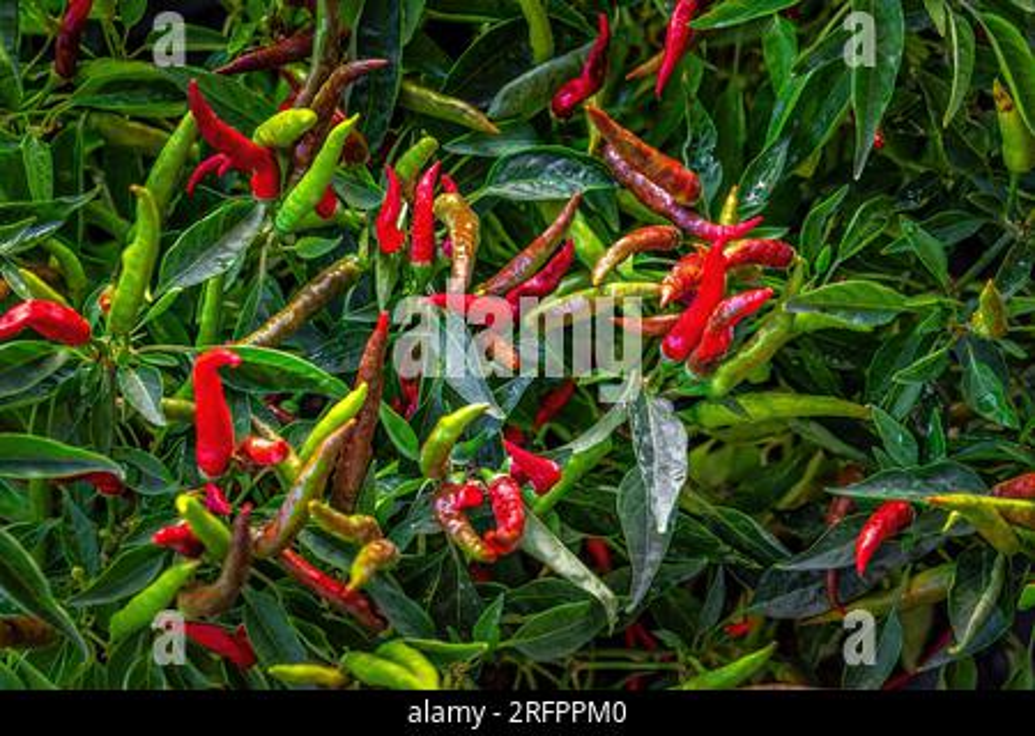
Side to side, the width of the green chili pepper seen at (769, 408) is about 1 cm.
To fit around the red chili pepper seen at (212, 412), the fingers should spread 1 cm.
A grasp on the green leaf seen at (546, 175) requires a jaw opening of about 2 cm.
